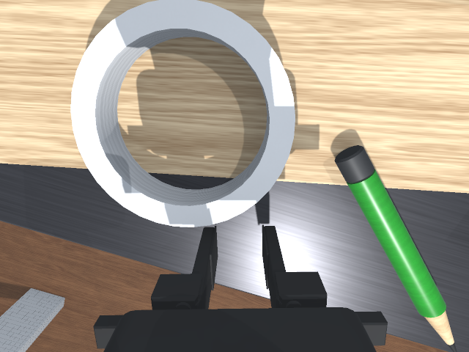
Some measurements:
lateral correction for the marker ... right
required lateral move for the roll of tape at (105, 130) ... left
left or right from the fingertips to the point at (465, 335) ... right
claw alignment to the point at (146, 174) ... 4.9 centimeters left / 3.1 centimeters up
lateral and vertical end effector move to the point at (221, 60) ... 0.9 centimeters left / 8.7 centimeters up
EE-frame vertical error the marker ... 0.3 centimeters up
